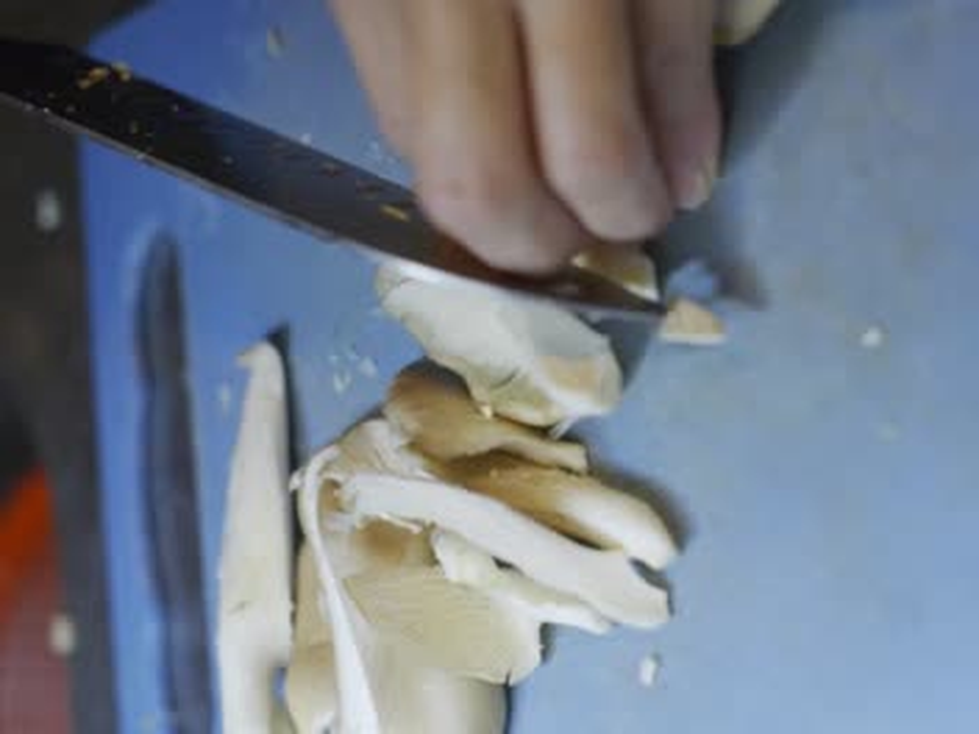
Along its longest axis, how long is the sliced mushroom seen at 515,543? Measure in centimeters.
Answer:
Maybe 5.5 centimetres.
